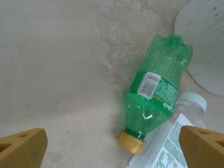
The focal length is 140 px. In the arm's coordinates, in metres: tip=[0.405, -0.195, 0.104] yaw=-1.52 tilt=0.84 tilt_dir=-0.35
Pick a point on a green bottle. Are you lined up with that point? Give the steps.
Green bottle: pixel (156, 89)
Going straight down, the gripper lands at: (84, 129)
Gap right in the picture ~ 0.065 m
Gap up in the picture ~ 0.044 m
Picture right, in the arm's axes = (cos(yaw), sin(yaw)) = (cos(-1.52), sin(-1.52)) = (0.051, -0.999)
Picture up, in the arm's axes = (-sin(yaw), cos(yaw)) = (0.999, 0.051)
Move = gap right * picture right + gap up * picture up = 0.065 * (0.051, -0.999) + 0.044 * (0.999, 0.051) = (0.047, -0.063) m
Target = tip + move = (0.405, -0.195) + (0.047, -0.063) = (0.452, -0.258) m
Length of the move = sqrt(0.047**2 + (-0.063)**2) = 0.079 m
Lined up (within 0.02 m)? 0.079 >= 0.02, so no
